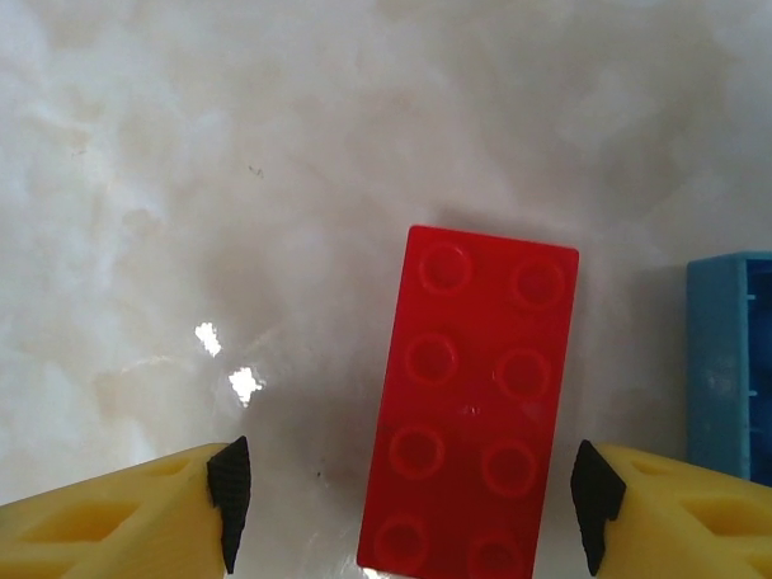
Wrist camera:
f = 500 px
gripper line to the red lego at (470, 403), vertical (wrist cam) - Up by 0.014 m.
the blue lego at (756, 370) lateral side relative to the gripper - Right.
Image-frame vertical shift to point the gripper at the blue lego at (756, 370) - Up.
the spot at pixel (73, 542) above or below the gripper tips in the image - Below.
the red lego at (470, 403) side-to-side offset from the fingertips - Right by 0.011 m.
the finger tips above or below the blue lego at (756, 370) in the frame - Below.
